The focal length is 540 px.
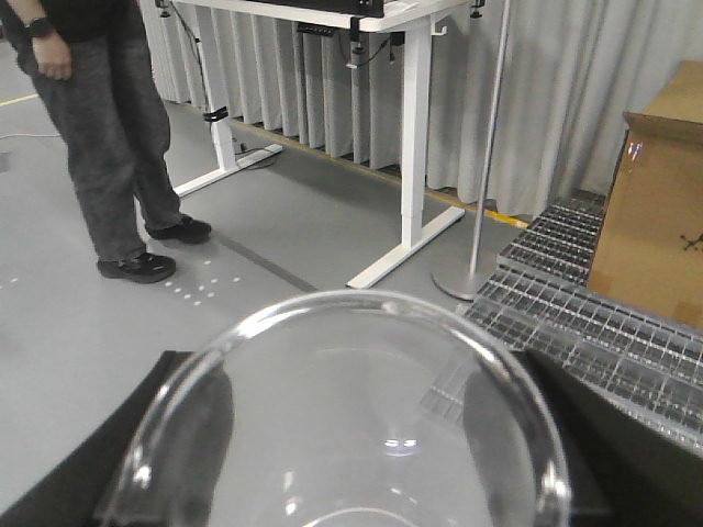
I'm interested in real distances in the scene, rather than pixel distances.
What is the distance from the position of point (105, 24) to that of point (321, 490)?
66.73 inches

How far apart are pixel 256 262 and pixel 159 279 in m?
0.33

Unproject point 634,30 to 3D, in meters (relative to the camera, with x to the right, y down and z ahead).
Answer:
(0.865, -0.654, 1.663)

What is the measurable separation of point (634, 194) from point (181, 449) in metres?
1.33

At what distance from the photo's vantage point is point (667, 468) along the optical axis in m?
0.07

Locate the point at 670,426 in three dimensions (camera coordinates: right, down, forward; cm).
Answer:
(69.1, 39.3, 117.7)

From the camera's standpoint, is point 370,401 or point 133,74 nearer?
point 370,401

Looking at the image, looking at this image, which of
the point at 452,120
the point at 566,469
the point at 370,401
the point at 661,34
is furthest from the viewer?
the point at 452,120

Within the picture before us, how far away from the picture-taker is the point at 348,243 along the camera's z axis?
2030 millimetres

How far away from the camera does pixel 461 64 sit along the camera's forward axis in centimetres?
200.1

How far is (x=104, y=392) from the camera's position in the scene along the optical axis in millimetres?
1451

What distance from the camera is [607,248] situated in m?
1.33

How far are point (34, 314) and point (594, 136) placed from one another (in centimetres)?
195.7

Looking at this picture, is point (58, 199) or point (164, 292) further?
point (58, 199)

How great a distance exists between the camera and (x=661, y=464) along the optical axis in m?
0.07

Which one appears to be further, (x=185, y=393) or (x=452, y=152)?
(x=452, y=152)

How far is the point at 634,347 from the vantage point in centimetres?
134.1

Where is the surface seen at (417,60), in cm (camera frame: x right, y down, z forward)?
(19.8, -53.7, 158.8)

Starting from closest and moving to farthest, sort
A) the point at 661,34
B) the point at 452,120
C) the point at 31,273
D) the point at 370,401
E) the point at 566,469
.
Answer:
the point at 566,469 → the point at 370,401 → the point at 661,34 → the point at 31,273 → the point at 452,120

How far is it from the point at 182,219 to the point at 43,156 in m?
1.22

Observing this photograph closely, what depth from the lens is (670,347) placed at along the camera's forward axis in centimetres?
133.1

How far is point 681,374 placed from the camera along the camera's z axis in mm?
1262

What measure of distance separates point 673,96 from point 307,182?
150.3cm
